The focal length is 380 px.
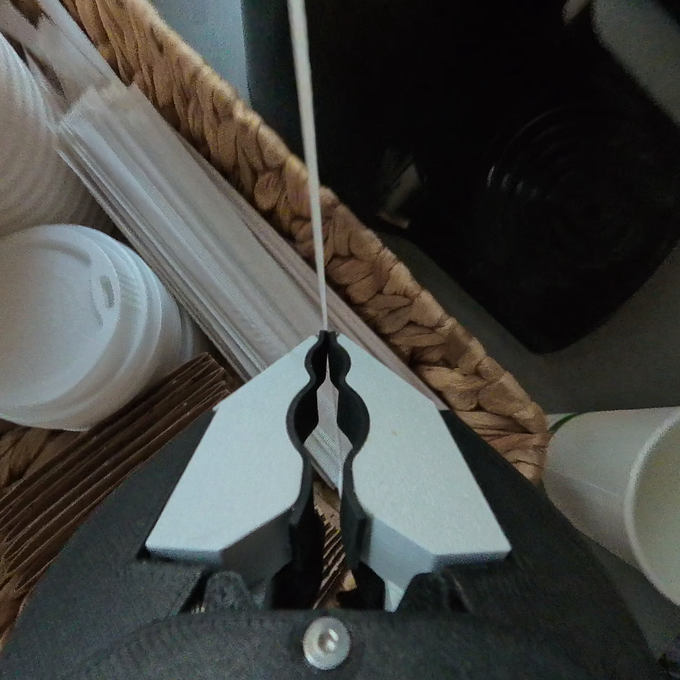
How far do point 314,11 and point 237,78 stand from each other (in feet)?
0.44

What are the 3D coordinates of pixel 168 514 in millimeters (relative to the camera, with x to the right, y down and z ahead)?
(-31, 32, 66)

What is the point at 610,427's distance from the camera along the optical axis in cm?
18.5

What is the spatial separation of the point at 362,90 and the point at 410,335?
10.8 centimetres

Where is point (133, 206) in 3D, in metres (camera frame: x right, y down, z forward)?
(-0.095, -0.059, 0.181)

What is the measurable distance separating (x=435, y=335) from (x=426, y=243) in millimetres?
112

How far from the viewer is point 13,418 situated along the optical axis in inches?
5.94

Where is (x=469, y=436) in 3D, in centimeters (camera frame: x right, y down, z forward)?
(3.0, 2.3, 8.6)

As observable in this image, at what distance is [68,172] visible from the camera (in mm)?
184

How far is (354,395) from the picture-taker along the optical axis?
99 millimetres

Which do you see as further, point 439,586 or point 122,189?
point 122,189

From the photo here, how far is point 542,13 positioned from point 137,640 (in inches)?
14.46

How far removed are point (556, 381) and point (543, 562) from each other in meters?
0.24

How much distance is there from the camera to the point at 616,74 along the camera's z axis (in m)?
0.28

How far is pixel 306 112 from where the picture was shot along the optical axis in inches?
5.57

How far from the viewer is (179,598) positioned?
5.3 cm

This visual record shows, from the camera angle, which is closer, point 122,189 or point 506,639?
point 506,639

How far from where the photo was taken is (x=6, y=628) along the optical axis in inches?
6.69

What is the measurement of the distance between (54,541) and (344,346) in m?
0.16

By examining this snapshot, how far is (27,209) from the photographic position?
173mm
